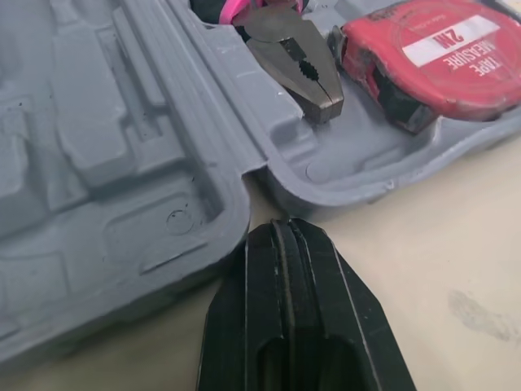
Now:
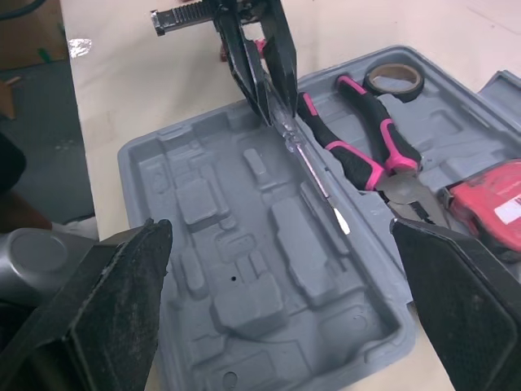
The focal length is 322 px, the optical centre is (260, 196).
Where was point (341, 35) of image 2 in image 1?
out of view
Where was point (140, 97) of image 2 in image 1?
out of view
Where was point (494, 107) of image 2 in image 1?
out of view
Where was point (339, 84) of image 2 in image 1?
out of view
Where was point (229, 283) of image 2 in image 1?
out of view
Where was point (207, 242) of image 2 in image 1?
out of view
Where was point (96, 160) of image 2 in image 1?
out of view
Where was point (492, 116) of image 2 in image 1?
out of view
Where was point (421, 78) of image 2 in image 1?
out of view
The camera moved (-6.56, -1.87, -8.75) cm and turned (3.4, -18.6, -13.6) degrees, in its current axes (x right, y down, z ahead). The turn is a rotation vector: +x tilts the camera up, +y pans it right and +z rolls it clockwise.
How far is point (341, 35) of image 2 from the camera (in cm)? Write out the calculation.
Match in image 1: out of view, so can't triangulate
Depth: about 32.9 cm
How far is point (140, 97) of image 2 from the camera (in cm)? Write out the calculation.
Match in image 1: out of view, so can't triangulate
Depth: about 30.9 cm
